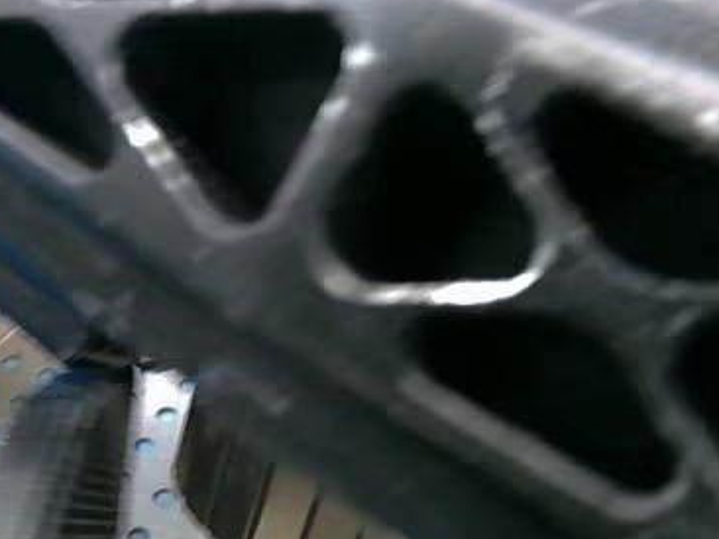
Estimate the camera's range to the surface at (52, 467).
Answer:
About 6.9 centimetres
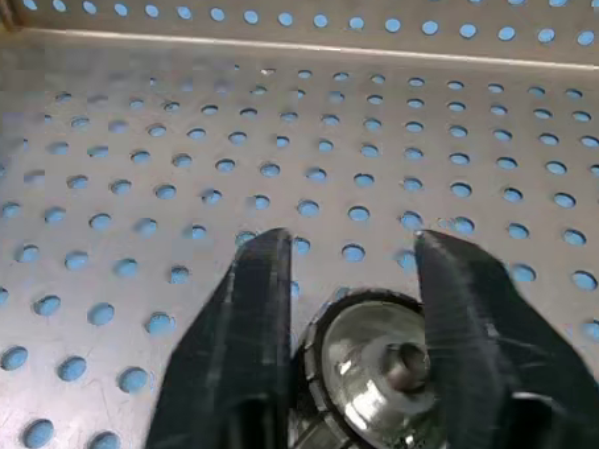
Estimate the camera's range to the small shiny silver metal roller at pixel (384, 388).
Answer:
About 8.6 centimetres
